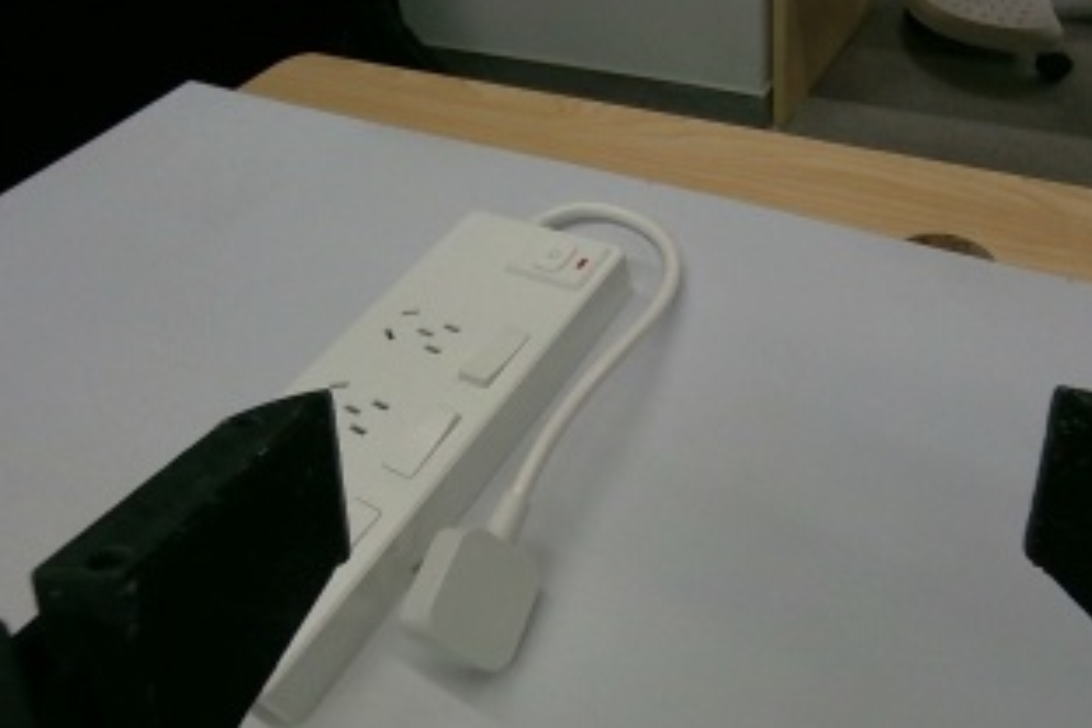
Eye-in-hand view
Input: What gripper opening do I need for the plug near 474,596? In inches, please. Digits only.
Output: 1.4
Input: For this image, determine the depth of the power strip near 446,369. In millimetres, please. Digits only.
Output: 295
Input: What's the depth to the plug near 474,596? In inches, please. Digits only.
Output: 8.8
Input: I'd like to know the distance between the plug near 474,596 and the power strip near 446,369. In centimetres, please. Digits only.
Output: 10.0
